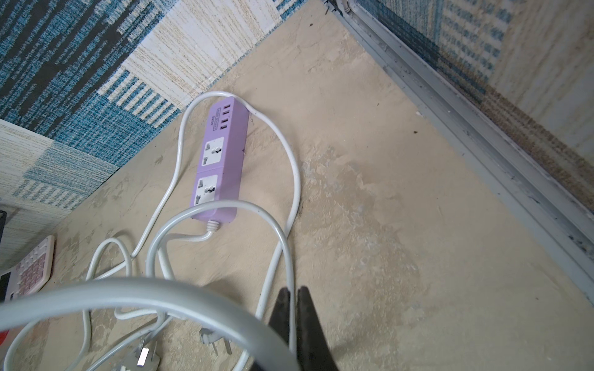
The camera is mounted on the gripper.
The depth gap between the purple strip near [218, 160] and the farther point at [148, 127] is 17.7 centimetres.
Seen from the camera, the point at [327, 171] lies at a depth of 21.9 centimetres.
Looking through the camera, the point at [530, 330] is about 12.5 centimetres away.
